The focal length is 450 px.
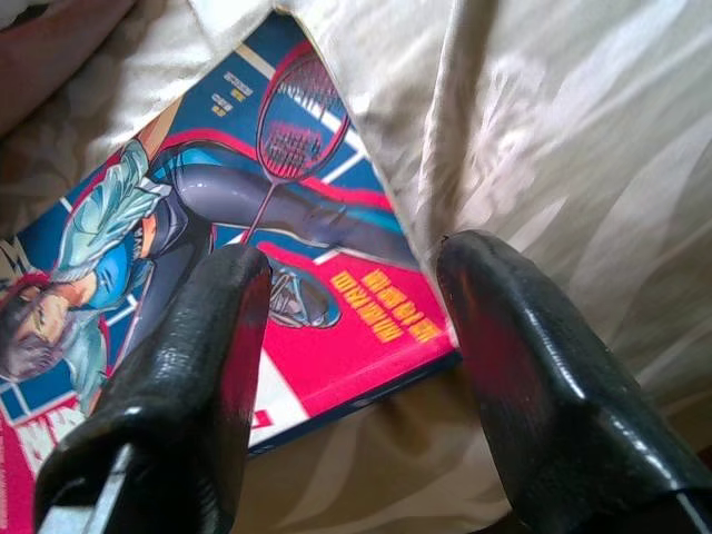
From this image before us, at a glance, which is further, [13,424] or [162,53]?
[162,53]

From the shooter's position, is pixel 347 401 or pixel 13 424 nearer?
pixel 347 401

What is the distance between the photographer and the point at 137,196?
0.180 meters

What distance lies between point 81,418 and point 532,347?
0.535 feet

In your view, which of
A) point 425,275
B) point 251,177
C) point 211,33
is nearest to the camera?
point 425,275

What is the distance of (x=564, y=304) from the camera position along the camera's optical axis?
0.068 m

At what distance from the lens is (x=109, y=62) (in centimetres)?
24.3

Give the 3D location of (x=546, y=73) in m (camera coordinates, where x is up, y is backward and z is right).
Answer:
(0.056, -0.132, 0.058)

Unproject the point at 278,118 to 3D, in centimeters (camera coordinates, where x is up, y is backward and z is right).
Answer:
(5.0, -15.7, -2.7)

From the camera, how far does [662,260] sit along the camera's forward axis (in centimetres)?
11.2

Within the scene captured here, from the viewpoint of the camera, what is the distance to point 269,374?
0.131m

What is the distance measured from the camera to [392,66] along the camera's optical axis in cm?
15.4

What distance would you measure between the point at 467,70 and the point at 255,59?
78mm

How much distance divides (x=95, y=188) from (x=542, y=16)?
0.610 feet

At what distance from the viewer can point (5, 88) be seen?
233 mm

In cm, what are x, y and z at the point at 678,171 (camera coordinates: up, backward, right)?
(2.2, -11.1, 8.1)

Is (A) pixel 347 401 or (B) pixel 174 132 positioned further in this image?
(B) pixel 174 132

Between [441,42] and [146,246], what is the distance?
0.429 feet

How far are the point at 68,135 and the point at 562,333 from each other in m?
0.264

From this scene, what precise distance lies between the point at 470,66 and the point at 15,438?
217 mm

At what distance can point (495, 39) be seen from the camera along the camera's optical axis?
0.143 metres

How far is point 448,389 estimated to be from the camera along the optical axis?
0.395 ft

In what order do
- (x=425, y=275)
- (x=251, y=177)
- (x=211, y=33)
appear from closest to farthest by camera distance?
(x=425, y=275) → (x=251, y=177) → (x=211, y=33)
